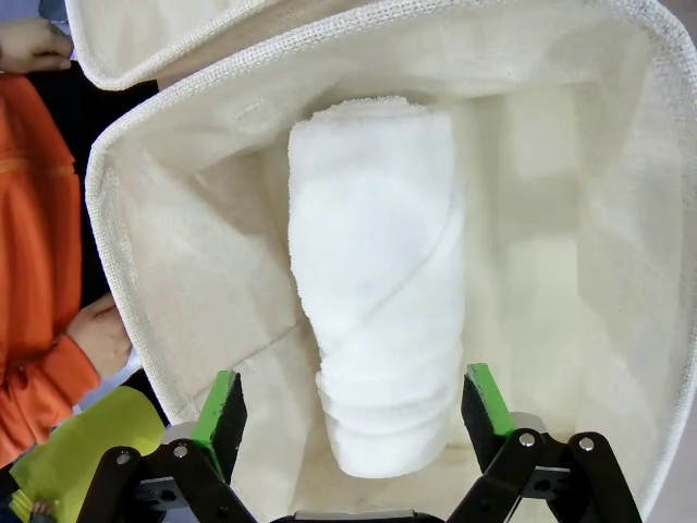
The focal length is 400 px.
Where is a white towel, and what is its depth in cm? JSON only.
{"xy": [376, 283], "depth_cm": 16.7}
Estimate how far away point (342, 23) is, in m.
0.090
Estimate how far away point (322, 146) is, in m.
0.154
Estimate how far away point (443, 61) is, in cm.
12.4
